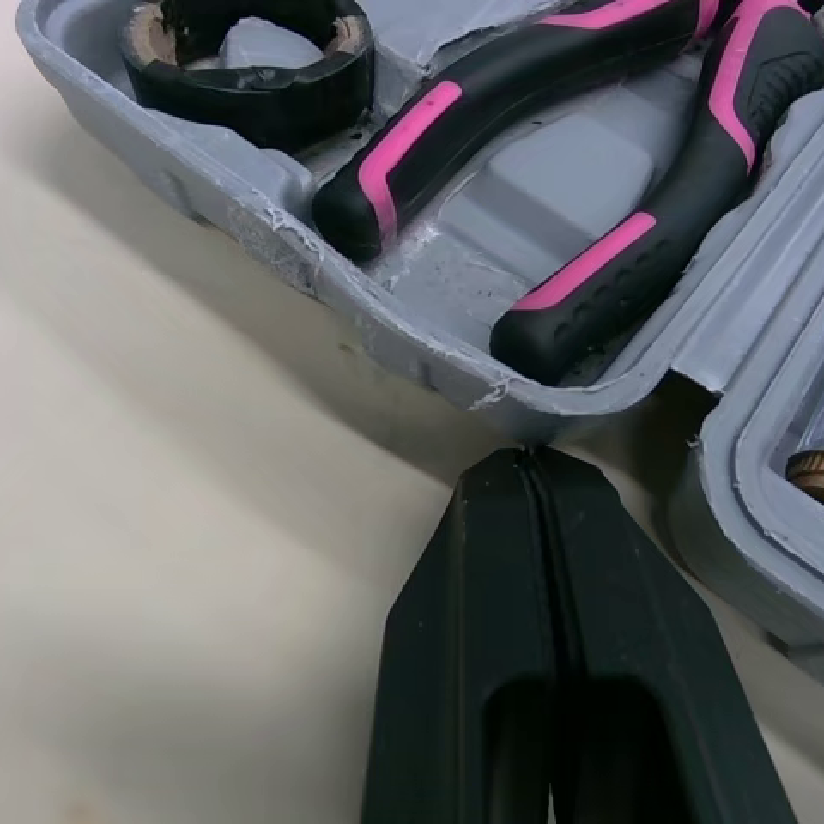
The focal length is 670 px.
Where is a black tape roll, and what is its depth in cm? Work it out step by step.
Position in the image: (251, 52)
Edges: (129, 76), (371, 76)
Apparent size = 371 − 129 = 242 px
Actual size ≈ 3.9 cm
Distance = focal length × actual size / apparent size = 670 × 3.9 / 242 = 10.8 cm
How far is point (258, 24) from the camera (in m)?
0.119
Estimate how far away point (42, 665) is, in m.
0.084
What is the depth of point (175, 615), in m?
0.088
